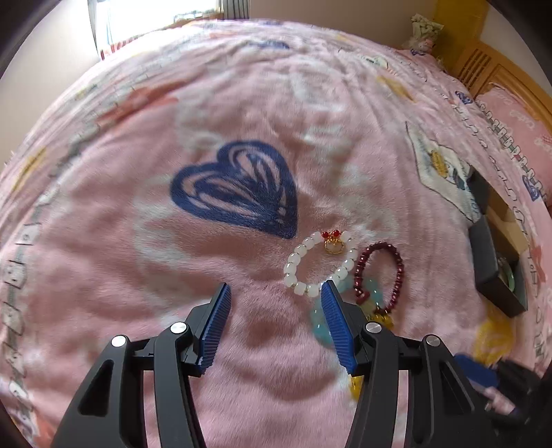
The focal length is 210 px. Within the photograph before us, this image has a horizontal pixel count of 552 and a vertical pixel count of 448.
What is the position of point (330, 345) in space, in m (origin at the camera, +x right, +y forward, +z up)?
(0.044, 0.148, -0.086)

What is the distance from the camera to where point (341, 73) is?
1.173 feet

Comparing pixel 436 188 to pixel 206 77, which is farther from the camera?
pixel 206 77

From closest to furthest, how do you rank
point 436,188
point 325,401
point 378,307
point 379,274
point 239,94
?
point 325,401
point 378,307
point 379,274
point 436,188
point 239,94

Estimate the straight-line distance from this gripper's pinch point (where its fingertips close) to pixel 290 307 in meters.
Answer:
0.037

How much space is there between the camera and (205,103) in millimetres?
244

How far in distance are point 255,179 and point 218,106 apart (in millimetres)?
144

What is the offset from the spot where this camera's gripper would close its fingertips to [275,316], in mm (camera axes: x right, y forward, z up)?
(1, 24, -26)

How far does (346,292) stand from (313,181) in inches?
4.43

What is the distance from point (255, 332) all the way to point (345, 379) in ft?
0.273

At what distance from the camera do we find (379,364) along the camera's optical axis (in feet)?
0.184

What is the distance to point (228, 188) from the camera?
0.627 feet

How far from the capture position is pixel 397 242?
7.43 inches

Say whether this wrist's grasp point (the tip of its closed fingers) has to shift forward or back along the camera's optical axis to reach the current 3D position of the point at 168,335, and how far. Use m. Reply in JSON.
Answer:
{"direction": "back", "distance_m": 0.061}

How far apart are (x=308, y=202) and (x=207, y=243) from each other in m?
0.100

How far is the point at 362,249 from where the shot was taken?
18.4 cm

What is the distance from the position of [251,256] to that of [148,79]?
44.5 centimetres

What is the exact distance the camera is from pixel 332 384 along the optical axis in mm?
132

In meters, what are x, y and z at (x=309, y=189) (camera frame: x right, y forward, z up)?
(0.034, 0.204, 0.047)

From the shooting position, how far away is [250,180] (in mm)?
198

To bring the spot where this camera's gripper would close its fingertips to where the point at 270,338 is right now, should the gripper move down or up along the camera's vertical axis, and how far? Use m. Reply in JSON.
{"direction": "down", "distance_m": 0.042}

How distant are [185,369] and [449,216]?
303 millimetres

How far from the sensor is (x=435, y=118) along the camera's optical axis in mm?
337

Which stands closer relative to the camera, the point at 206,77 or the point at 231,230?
the point at 231,230

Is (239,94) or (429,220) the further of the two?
(239,94)

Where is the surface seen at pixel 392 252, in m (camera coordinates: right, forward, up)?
(0.116, 0.185, -0.015)

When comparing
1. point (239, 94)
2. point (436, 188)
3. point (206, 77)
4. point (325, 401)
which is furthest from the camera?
point (206, 77)
